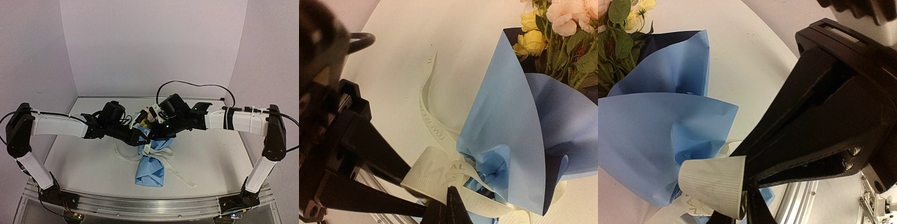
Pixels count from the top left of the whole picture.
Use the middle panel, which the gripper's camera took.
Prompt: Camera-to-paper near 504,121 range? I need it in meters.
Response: 0.129 meters

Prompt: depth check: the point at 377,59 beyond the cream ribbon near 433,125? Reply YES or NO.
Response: YES

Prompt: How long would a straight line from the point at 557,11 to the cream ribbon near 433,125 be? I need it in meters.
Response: 0.259 meters

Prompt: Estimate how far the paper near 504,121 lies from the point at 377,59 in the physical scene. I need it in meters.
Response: 0.380 meters

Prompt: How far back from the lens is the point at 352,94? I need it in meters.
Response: 0.101 meters

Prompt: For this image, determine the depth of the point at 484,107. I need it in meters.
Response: 0.160 meters

